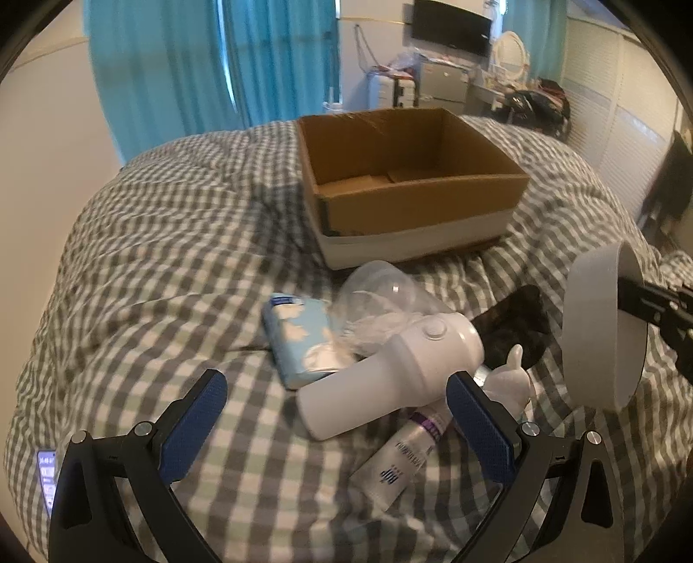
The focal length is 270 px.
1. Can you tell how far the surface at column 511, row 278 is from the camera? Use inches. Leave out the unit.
9.5
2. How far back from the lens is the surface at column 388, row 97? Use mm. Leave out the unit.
1461
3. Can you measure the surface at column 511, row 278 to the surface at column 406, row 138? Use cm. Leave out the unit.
24.1
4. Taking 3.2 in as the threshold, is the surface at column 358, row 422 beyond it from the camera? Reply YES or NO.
YES
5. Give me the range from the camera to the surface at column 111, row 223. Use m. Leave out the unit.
0.227
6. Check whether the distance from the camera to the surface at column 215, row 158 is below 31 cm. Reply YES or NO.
NO
